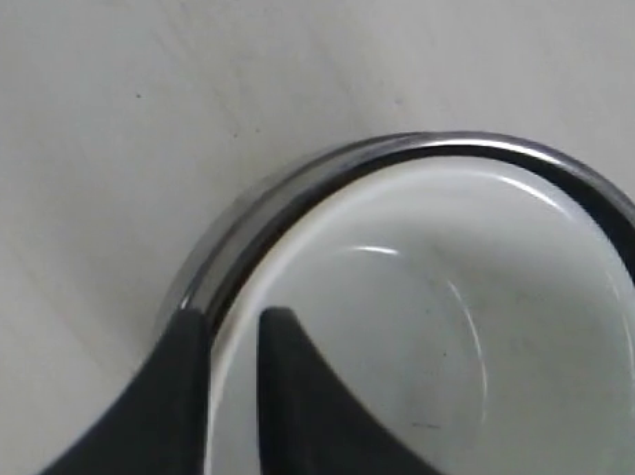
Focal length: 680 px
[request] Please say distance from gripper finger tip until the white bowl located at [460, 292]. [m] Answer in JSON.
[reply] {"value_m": 0.11}
